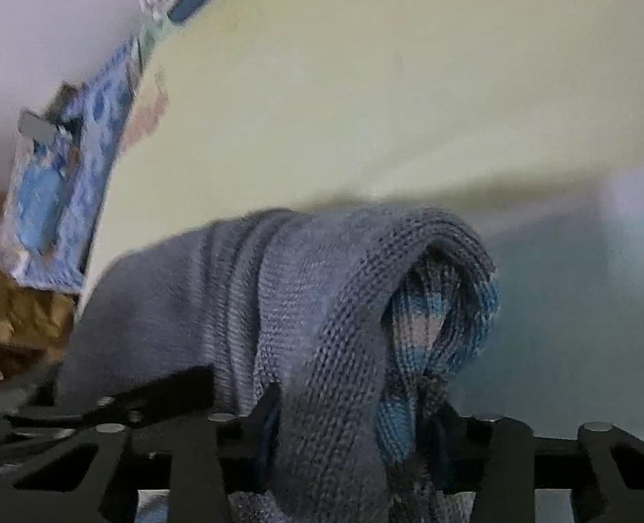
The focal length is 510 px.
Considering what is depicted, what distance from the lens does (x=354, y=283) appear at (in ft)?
0.373

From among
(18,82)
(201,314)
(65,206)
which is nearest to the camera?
(201,314)

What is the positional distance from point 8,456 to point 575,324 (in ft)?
0.717

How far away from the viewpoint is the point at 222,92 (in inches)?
15.39

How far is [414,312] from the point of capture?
0.116m

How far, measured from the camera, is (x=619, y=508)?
5.5 centimetres

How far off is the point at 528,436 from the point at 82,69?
1217 mm

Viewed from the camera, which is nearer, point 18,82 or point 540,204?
point 540,204

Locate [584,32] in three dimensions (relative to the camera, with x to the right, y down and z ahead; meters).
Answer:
(0.103, -0.093, 0.169)

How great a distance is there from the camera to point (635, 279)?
135mm

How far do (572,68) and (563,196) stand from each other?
2.16 inches

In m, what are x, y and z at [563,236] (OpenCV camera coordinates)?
(0.081, -0.009, 0.158)

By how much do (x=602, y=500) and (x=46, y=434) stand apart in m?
0.204

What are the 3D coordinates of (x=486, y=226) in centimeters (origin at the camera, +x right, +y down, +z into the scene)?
(6.1, -1.4, 18.3)

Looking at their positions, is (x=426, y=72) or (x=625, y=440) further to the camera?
(x=426, y=72)

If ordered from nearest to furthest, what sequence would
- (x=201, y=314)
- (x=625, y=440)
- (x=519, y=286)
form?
(x=625, y=440) < (x=519, y=286) < (x=201, y=314)

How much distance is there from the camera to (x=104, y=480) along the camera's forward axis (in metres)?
0.068

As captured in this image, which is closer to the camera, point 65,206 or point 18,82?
point 65,206

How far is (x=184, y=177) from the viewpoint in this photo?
395 millimetres

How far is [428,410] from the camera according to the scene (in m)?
0.111

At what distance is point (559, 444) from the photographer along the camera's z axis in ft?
0.274

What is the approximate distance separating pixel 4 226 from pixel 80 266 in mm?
737

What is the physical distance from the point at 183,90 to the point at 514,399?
420 mm
